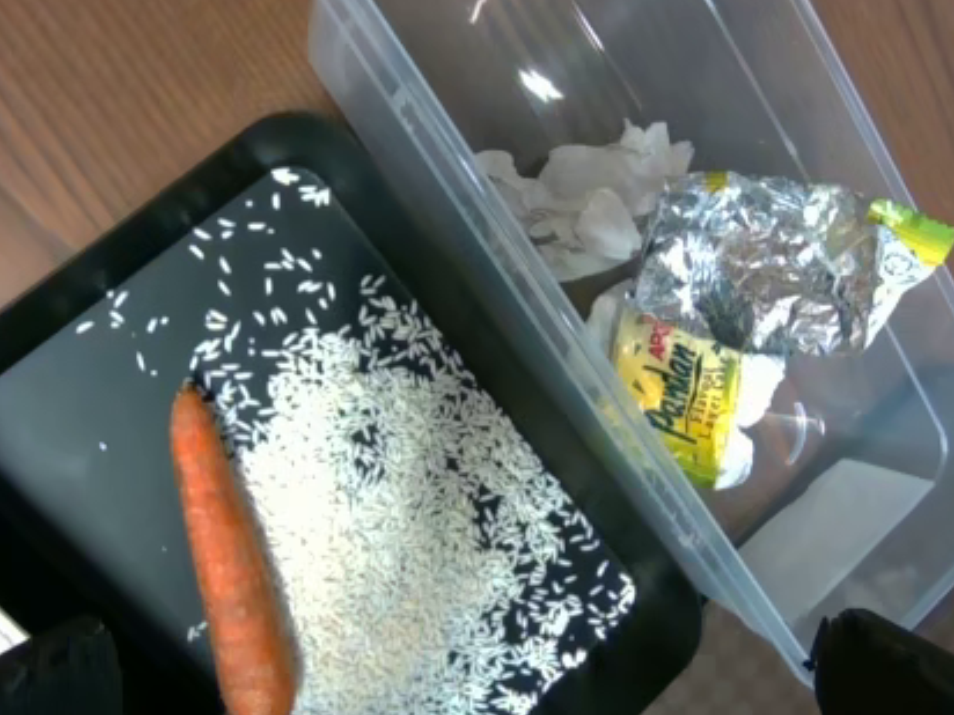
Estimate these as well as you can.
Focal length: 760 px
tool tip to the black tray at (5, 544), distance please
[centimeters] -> 23.7 cm.
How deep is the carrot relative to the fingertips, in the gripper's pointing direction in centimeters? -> 14.1 cm.
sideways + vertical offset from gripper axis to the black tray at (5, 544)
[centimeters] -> 16.3 cm to the left and 9.6 cm down.
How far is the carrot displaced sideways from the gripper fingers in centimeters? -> 8.1 cm to the left.
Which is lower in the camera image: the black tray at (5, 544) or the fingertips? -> The fingertips.
